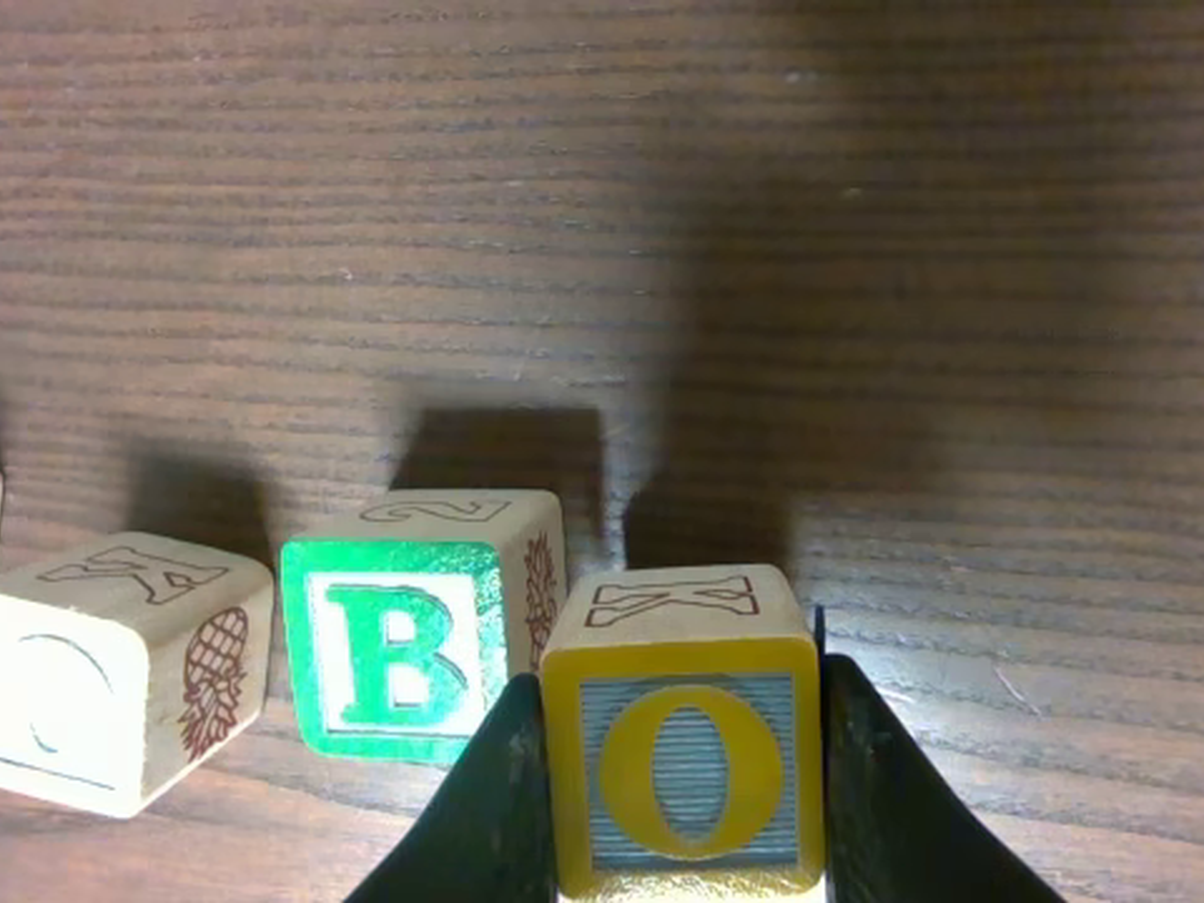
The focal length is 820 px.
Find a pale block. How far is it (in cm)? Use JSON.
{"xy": [109, 640], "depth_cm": 11.1}
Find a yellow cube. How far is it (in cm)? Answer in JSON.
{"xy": [678, 663], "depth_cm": 8.4}
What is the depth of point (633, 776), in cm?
8.5
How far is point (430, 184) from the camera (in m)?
0.125
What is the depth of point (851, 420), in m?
0.121
